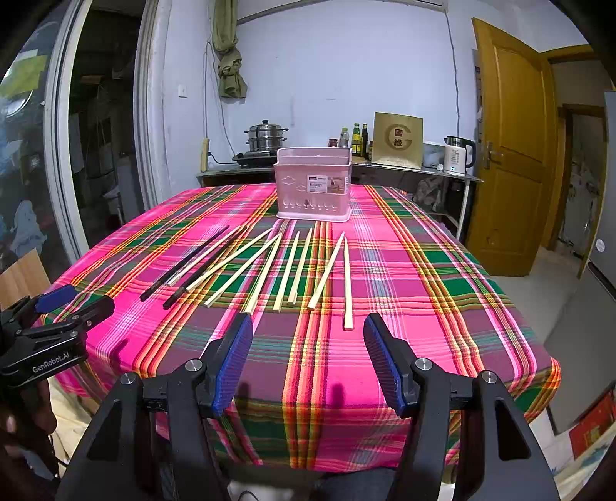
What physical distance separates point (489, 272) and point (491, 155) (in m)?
0.89

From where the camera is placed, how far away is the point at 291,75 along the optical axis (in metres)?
1.41

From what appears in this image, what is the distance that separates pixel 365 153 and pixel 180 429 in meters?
1.77

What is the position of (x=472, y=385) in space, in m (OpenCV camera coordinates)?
(0.061, 0.046, 0.061)

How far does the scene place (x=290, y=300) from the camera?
9.69 inches

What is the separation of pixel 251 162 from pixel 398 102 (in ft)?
3.80

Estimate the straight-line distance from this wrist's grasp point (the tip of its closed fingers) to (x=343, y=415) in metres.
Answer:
0.08

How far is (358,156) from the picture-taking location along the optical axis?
156.0cm

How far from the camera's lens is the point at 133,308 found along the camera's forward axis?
22.6cm

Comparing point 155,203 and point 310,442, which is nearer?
point 310,442

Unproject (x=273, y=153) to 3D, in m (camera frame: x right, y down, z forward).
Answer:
(-0.200, -0.633, 1.330)

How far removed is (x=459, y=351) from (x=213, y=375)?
0.20 metres

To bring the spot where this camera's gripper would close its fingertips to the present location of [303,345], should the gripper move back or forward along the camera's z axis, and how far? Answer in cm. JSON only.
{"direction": "forward", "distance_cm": 6.3}

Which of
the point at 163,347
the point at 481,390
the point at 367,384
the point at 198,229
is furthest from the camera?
the point at 198,229

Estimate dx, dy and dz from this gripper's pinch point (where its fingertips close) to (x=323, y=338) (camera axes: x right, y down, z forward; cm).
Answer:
(1.4, 3.3, 7.1)

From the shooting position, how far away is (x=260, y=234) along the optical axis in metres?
0.39

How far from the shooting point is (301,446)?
163 mm

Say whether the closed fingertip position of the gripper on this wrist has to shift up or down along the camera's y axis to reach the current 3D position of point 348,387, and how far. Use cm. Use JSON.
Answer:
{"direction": "down", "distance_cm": 5.8}

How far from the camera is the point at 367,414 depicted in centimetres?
14.2

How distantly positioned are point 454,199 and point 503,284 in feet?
2.53

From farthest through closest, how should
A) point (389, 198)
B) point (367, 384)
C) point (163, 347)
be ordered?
point (389, 198)
point (163, 347)
point (367, 384)

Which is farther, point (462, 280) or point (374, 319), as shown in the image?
point (462, 280)

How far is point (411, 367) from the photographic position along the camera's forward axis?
7.2cm

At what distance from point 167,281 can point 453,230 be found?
164.7 cm

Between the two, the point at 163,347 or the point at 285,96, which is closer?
the point at 163,347

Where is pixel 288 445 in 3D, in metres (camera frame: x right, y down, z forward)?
(-0.016, 0.168, 0.164)

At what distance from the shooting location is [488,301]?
0.715 feet
